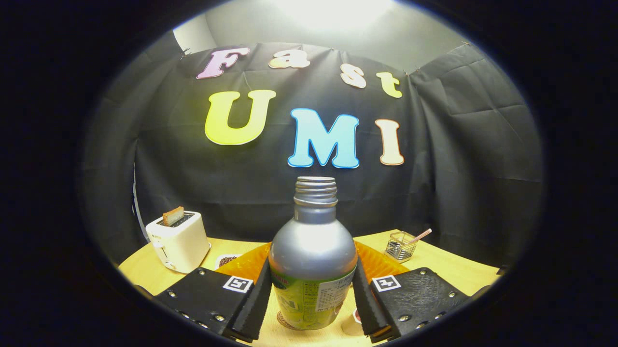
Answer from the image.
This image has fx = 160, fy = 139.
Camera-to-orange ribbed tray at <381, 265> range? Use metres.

0.089

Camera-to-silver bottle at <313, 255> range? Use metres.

0.082

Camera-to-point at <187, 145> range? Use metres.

0.491

